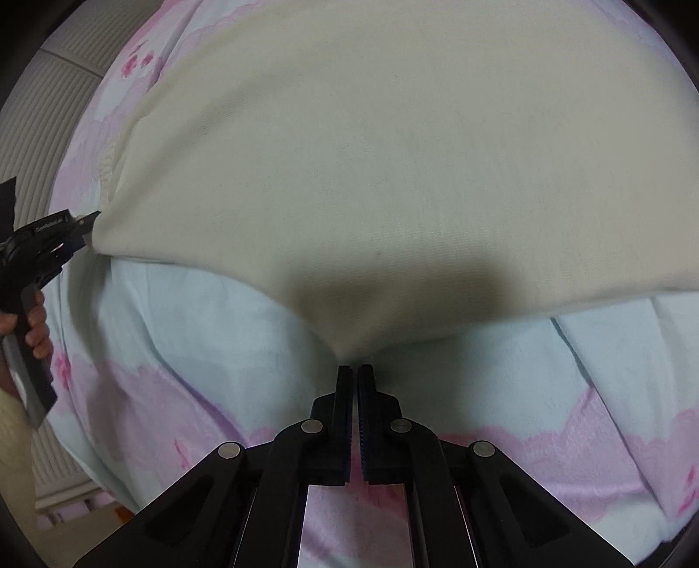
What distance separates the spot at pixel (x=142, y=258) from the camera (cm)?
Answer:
16.5 centimeters
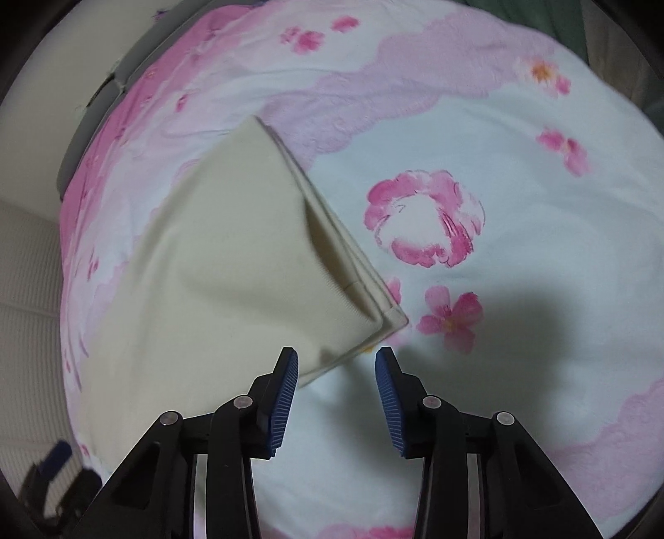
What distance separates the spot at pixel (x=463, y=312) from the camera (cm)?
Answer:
12.2 centimeters
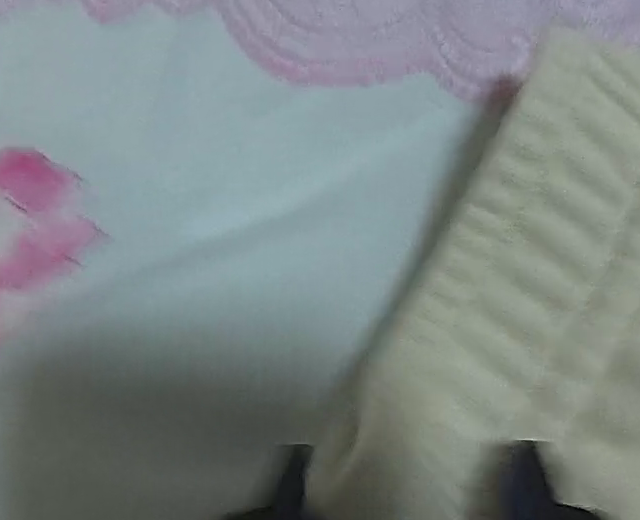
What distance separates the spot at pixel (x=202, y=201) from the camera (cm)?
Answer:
15.0 centimeters
